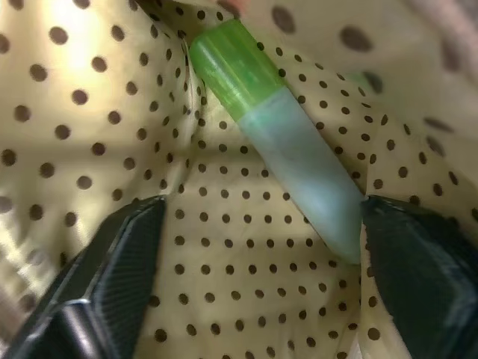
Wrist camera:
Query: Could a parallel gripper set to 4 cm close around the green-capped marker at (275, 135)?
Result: yes
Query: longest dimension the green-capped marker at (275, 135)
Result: around 9.6 cm
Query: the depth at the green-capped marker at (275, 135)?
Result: around 11.3 cm
